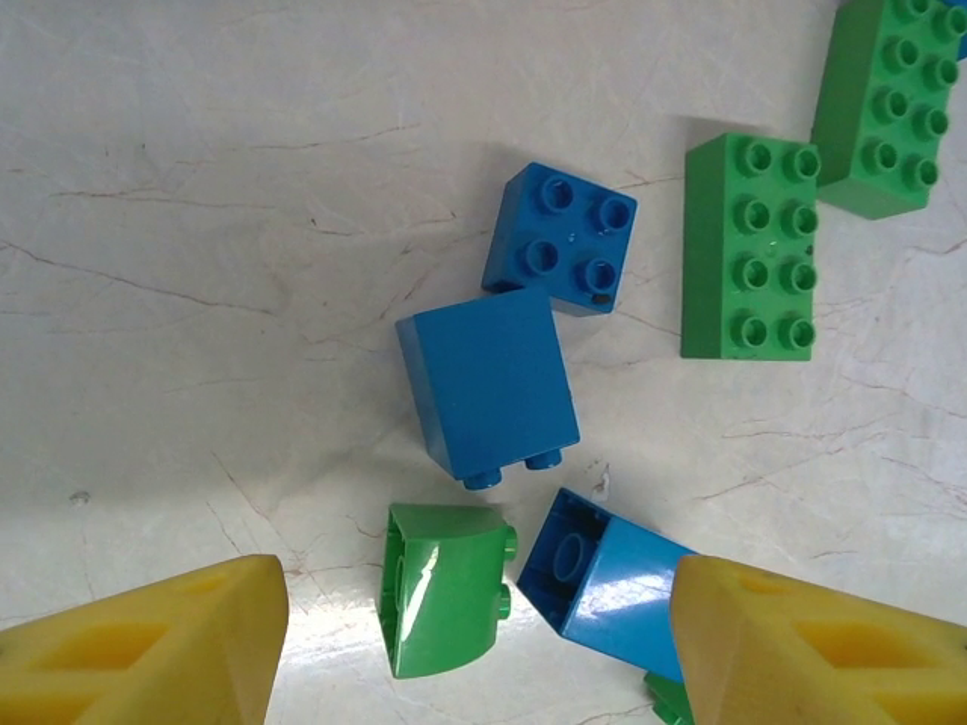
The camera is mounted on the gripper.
So that the arms' paths don't cross, which object should the left-hand arm in the image handle, the green lego at (750,185) or the blue lego at (562,234)? The blue lego
Judging by the camera image, is 'the gripper is not to the left of the green lego at (750,185)' false or true? False
From which side of the photo should a sideways-moving cover start so that the blue brick at (599,573) stays visible longer than the green brick at (444,600), left or right? Left
If the image were displayed upside down on a monitor, which of the green brick at (444,600) or the blue lego at (562,234) would a viewer see further up the screen? The green brick
